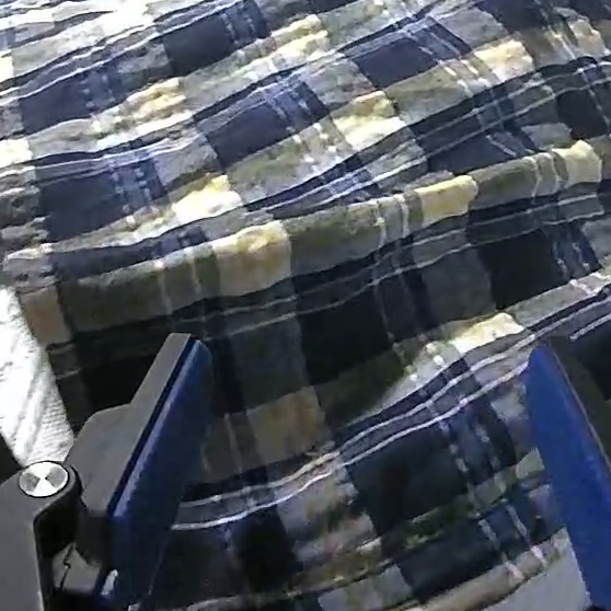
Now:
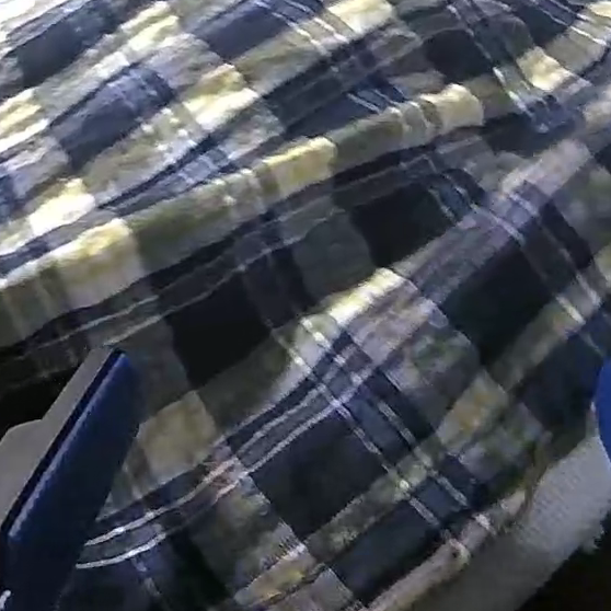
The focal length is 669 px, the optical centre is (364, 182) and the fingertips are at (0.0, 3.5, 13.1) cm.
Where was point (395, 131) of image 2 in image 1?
[528, 179]
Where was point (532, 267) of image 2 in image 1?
out of view
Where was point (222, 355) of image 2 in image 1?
[345, 358]
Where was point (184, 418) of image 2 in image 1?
[297, 409]
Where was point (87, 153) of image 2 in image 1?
[234, 153]
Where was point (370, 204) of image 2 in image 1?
[497, 243]
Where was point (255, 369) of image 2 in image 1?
[371, 375]
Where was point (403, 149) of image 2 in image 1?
[532, 197]
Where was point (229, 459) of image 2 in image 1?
[331, 452]
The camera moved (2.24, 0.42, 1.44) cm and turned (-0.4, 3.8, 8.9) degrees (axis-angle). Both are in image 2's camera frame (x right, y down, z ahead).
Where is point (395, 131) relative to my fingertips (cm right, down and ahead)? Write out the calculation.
Same point in image 1: (528, 179)
Lens distortion: small
With the camera's turn undone = (528, 179) rotated by (0.4, -3.8, -8.9) degrees = (479, 153)
Disparity in x = 479 - 395 = 84 px
Pixels from centre = 479 - 364 = 115 px
Depth = (focal length * move right - pixels from centre * move ahead) / disparity = (669 * 2.24 - 115 * 1.44) / 84 = (1498.56 - 165.6) / 84 = 1332.96 / 84 = 15.9 cm
Right of the camera = (x - centre x) * depth / focal length = (395 - 364) * 15.9 / 669 = 0.7 cm
Down from the camera = (y - centre y) * depth / focal length = (131 - 182) * 15.9 / 669 = -1.2 cm
From the fingertips = (right, down, depth) - fingertips = (0.7, -1.2, 15.9) - (0.0, 3.5, 13.1) = (0.7, -4.7, 2.8) cm
If I closed now, would that point be between the fingertips? no
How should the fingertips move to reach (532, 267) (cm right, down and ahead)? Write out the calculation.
Same point in image 1: out of view, so can't triangulate
Estimated depth: about 13.7 cm
Right of the camera = (x - centre x) * depth / focal length = (532 - 364) * 13.7 / 669 = 3.4 cm
Down from the camera = (y - centre y) * depth / focal length = (267 - 182) * 13.7 / 669 = 1.7 cm
From the fingertips = (right, down, depth) - fingertips = (3.4, 1.7, 13.7) - (0.0, 3.5, 13.1) = (3.4, -1.8, 0.6) cm
If I closed now, would that point be between the fingertips? maybe
